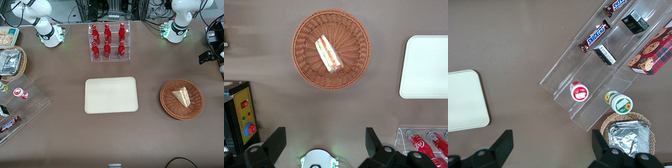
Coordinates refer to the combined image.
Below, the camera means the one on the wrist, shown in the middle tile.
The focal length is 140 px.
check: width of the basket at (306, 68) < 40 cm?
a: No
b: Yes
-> b
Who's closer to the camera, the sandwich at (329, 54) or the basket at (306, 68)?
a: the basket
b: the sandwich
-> b
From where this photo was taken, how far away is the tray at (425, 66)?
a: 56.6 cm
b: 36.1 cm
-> a
